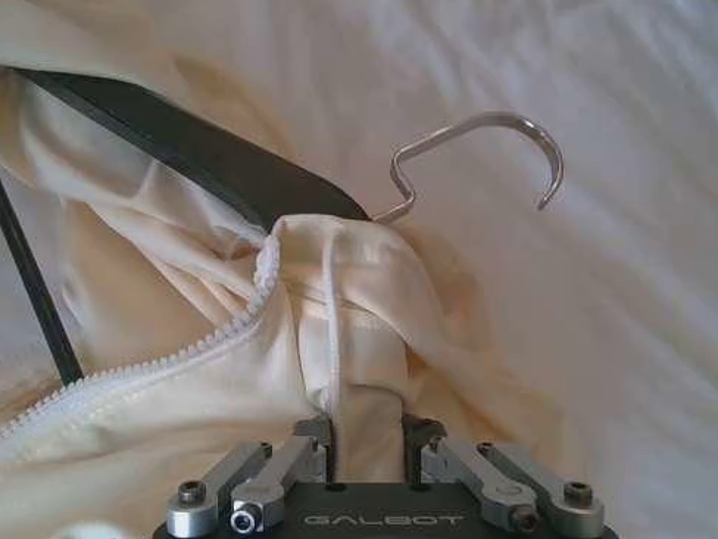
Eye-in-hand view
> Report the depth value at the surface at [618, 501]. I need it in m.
It's about 0.324 m away.
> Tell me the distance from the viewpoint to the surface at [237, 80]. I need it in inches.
15.2 in or so.
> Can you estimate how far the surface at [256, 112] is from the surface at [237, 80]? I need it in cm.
The distance is about 3.3 cm.
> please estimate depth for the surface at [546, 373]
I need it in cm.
That's 36.7 cm.
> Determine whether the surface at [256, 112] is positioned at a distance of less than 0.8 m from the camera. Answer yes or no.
yes
